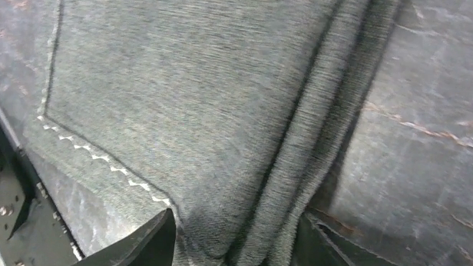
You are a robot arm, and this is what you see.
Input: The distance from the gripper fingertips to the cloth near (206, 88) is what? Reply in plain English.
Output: From the end effector fingertips to the cloth near (206, 88) it is 6.6cm.
